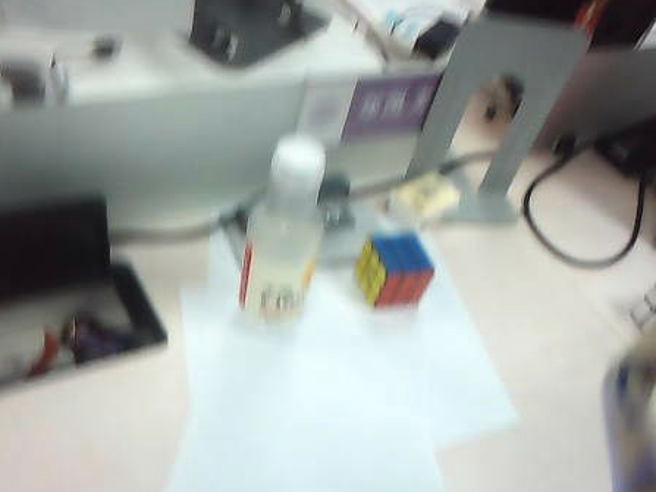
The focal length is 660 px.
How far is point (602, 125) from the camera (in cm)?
101.5
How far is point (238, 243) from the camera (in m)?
0.705
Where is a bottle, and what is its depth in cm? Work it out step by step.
Location: (285, 223)
Edges: (250, 220), (320, 236)
Apparent span = √((320 − 250)² + (236 − 220)²) = 72 px
Real span ≈ 6.0 cm
Distance from the camera = focal length × real span ÷ apparent span = 660 × 6.0 ÷ 72 = 55.0 cm
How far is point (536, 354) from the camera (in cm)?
72.2
